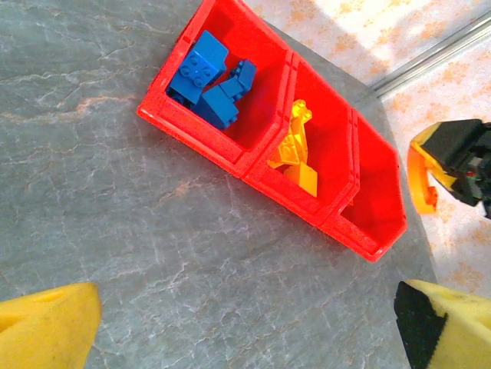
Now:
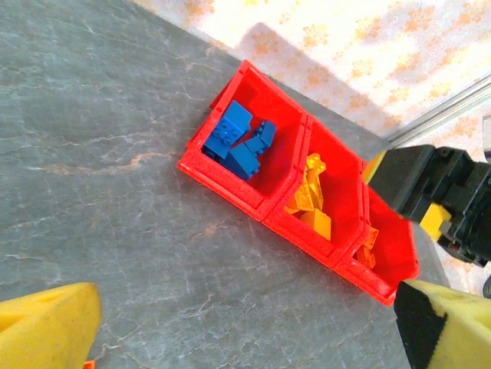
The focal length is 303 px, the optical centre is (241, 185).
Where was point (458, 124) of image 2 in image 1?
[447, 70]
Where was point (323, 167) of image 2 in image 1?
[309, 116]
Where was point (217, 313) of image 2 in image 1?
[193, 283]
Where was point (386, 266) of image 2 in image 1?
[373, 222]
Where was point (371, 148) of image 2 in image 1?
[357, 97]
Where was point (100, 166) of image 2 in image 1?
[35, 113]
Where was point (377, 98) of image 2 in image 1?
[365, 39]
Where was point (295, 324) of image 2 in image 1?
[279, 287]
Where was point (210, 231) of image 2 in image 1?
[182, 190]
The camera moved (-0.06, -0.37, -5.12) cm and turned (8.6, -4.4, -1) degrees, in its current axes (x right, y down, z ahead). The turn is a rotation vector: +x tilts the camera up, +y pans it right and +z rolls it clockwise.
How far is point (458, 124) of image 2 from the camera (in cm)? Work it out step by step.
Same point in image 1: (447, 70)
Lens distortion: small
Without the rotation = (447, 70) rotated by (-8.6, 4.4, 1) degrees = (474, 118)
Shift in x = 474 - 458 = 16 px
Pixels from centre = 474 - 241 = 233 px
Depth = (focal length * move right - pixels from centre * move ahead) / shift = (303 * (-0.06) - 233 * (-5.12)) / 16 = (-18.18 - (-1192.96)) / 16 = 1174.78 / 16 = 73.4 cm
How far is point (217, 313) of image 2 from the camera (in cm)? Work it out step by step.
Same point in image 1: (193, 283)
Lens distortion: small
Without the rotation = (193, 283) rotated by (-8.6, 4.4, 1) degrees = (212, 334)
Shift in y = 334 - 313 = 21 px
Pixels from centre = 334 - 185 = 149 px
Depth = (focal length * move down - pixels from centre * move ahead) / shift = (303 * (-0.37) - 149 * (-5.12)) / 21 = (-112.11 - (-762.88)) / 21 = 650.77 / 21 = 31.0 cm
